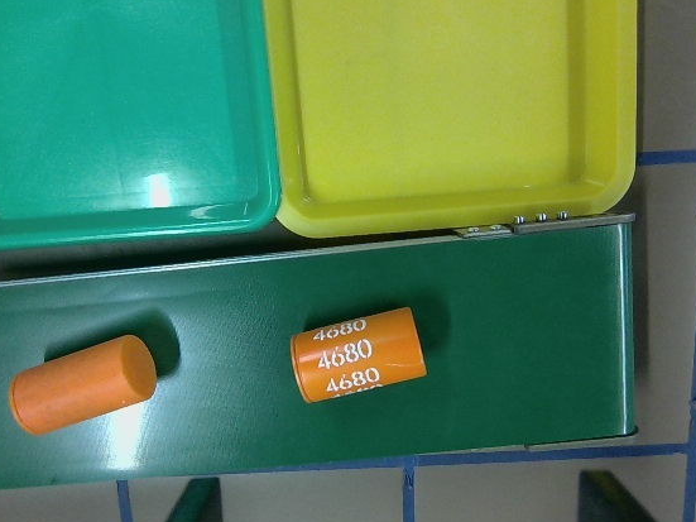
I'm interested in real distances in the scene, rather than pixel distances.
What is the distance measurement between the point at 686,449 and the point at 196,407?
40.0 cm

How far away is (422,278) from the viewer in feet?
1.30

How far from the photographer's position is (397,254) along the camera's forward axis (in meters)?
0.39

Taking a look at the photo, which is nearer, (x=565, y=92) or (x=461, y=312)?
(x=461, y=312)

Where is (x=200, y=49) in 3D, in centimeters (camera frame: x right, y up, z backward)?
(-10.8, 15.5, -43.2)

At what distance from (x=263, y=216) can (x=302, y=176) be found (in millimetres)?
47

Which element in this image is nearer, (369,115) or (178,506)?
(178,506)

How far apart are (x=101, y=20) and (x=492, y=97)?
0.29 meters

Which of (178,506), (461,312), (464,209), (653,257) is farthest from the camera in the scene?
(653,257)

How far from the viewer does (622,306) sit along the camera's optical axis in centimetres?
39.5

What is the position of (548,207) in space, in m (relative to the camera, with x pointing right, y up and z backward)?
(0.147, 0.039, -0.424)

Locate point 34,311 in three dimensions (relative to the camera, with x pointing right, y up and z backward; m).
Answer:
(-0.216, -0.035, -0.405)

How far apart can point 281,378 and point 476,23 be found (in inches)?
11.53

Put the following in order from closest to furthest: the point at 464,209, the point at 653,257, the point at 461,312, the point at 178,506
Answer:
the point at 178,506, the point at 461,312, the point at 464,209, the point at 653,257

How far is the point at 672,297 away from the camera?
45.8cm

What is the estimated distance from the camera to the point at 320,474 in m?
0.49

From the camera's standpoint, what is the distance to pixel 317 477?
19.29 inches

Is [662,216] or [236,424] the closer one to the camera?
[236,424]

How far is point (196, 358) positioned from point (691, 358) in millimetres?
389

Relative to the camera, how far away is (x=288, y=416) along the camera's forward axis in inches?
16.31

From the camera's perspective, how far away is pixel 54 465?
16.61 inches

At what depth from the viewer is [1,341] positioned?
1.341 feet
